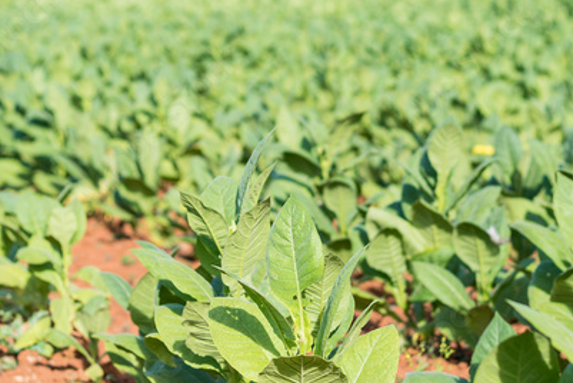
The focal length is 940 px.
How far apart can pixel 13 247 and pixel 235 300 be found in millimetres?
2004

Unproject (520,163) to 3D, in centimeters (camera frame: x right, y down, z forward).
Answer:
(94, -11, 377)

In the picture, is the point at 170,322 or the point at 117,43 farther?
the point at 117,43

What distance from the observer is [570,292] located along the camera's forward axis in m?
1.84

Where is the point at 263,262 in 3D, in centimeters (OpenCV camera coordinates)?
(-5, 17, 224)

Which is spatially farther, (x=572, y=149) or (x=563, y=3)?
(x=563, y=3)

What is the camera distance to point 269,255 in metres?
1.90

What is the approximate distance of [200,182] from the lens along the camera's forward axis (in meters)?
4.07

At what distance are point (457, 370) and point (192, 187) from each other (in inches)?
65.5

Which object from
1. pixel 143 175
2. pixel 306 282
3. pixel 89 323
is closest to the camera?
pixel 306 282

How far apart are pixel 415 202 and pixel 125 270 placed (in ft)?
5.57

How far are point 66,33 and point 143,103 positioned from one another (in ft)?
14.7

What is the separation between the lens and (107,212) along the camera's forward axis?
15.8ft

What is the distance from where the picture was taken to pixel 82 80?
677 centimetres

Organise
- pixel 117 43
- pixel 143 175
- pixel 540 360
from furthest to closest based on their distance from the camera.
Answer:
1. pixel 117 43
2. pixel 143 175
3. pixel 540 360

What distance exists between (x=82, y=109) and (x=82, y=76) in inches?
31.5

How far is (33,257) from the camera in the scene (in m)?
3.23

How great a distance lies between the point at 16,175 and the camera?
538 cm

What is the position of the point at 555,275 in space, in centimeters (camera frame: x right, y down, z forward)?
(68, 21, 239)

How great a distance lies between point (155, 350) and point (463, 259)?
104 centimetres

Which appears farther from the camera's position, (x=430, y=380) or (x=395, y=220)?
(x=395, y=220)

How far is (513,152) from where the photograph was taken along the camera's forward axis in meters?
3.72

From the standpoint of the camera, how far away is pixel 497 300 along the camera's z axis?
116 inches
